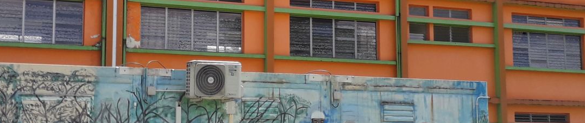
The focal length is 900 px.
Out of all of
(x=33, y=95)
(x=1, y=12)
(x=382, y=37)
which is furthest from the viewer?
(x=382, y=37)

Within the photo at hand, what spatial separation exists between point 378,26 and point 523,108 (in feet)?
12.7

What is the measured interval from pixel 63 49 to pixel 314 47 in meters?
4.99

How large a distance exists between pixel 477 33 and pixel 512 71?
121 centimetres

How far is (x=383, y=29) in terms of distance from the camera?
18.3m

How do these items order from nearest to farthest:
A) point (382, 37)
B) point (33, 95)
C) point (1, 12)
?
point (33, 95) < point (1, 12) < point (382, 37)

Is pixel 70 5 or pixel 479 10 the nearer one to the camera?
pixel 70 5

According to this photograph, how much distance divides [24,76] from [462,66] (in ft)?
34.5

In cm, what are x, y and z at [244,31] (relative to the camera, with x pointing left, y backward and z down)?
(92, -1714, -58)

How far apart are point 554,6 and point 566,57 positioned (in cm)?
128

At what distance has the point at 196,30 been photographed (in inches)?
667

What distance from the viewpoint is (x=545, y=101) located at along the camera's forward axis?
19.6 meters

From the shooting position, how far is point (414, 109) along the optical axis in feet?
43.7

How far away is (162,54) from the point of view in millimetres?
16350

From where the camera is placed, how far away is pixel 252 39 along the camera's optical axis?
17.2 metres

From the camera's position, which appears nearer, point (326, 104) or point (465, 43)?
point (326, 104)

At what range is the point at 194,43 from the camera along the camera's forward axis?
55.3 feet

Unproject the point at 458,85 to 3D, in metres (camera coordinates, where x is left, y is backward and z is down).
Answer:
(-2.53, -13.85, 0.37)

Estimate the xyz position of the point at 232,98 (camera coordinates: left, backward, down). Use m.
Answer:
(0.81, -12.02, 0.49)

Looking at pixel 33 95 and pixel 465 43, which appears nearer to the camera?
pixel 33 95

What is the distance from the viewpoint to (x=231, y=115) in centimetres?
1198

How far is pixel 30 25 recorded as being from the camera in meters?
15.7

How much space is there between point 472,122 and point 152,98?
5.09 m
